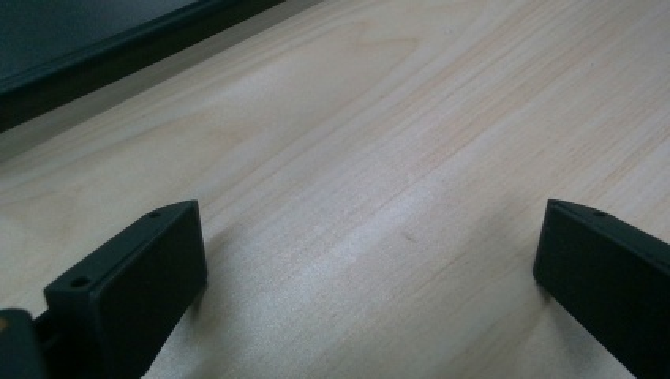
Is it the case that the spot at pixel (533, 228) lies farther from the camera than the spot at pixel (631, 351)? Yes.
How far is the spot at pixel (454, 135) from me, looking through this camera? Approx. 12.4cm.
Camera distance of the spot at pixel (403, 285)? Approx. 10.0cm.
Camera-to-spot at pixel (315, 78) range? Approx. 13.8cm.
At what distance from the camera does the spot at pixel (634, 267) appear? Approx. 6.2cm.
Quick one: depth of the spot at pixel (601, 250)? Approx. 6.8cm.
